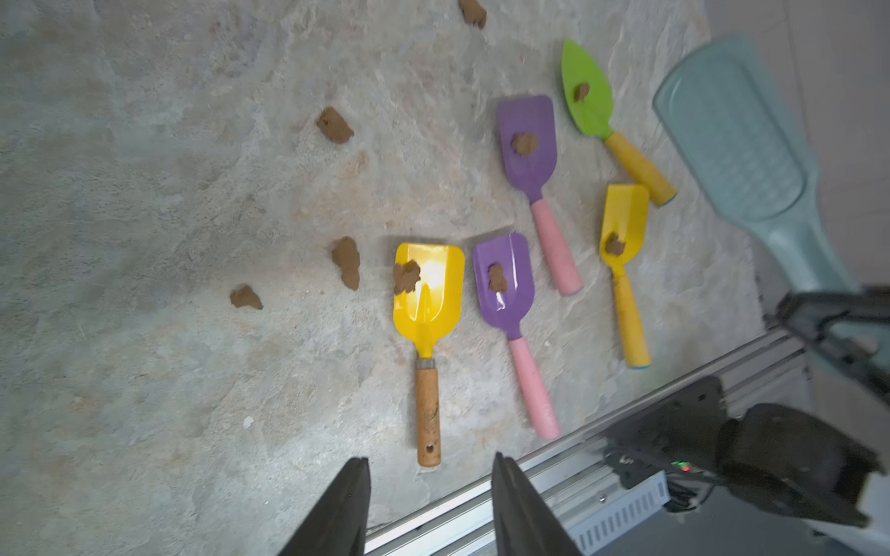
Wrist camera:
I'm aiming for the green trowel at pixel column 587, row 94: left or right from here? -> Right.
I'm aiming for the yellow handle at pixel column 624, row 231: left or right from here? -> Right.
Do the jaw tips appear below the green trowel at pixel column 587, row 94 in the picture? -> Yes.
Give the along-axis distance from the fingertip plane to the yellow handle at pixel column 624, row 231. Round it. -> About 30 centimeters.
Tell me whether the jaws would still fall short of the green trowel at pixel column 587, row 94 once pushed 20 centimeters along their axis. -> Yes.
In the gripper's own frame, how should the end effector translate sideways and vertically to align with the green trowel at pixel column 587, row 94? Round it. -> 19 centimeters to the right / 12 centimeters up.
